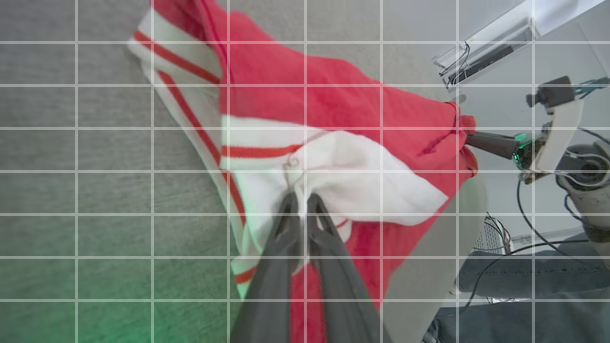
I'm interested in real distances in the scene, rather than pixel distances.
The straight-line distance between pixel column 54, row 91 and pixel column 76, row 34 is 3.0 cm.
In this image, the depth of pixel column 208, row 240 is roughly 10.2 cm.
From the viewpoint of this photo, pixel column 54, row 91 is 8.7 cm away.
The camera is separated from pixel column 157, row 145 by 10.1 cm.
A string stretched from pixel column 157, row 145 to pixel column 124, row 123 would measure 1.5 cm.
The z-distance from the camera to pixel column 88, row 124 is 9.0 cm.
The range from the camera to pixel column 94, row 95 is 9.4 cm.
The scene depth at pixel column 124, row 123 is 9.7 cm.
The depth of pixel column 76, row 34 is 9.7 cm.
